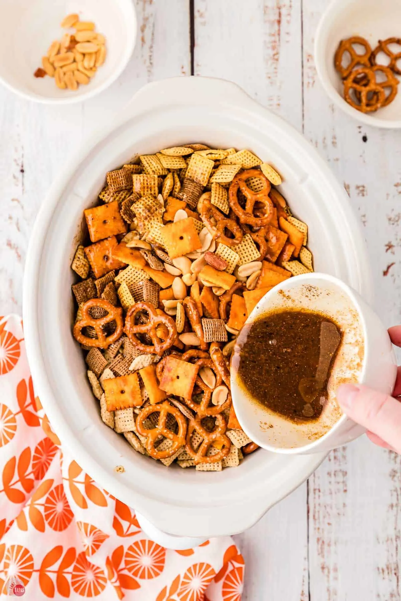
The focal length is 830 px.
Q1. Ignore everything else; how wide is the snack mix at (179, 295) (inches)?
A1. 6.5

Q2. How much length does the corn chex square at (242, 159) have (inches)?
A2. 1.1

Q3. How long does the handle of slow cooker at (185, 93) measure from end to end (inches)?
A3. 3.1

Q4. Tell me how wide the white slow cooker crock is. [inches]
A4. 9.1

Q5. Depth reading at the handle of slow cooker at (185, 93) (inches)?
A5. 22.0

